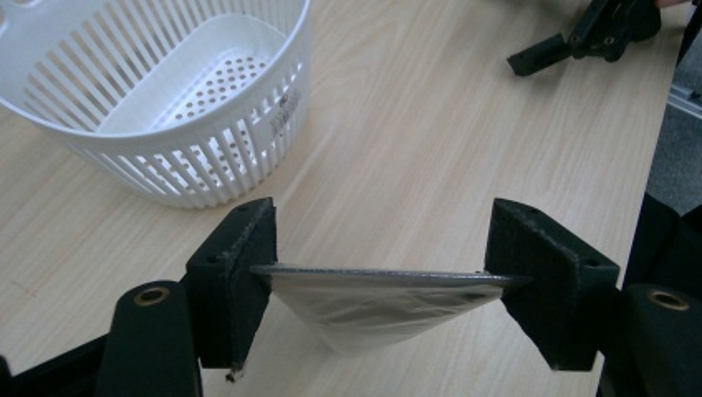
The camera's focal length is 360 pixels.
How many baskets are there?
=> There is one basket.
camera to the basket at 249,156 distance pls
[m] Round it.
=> approximately 0.20 meters
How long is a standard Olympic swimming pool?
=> An Olympic swimming pool is 50 metres long.
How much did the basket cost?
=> I can't tell the basket's price from the photo.
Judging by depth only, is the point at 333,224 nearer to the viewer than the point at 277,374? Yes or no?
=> no
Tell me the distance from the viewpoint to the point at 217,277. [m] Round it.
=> approximately 0.07 meters
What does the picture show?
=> A black gripper holds a flat, silvery packet by its edges above a pale wooden surface, with a white slotted plastic basket at the upper left and another black gripper-like device at the upper right.
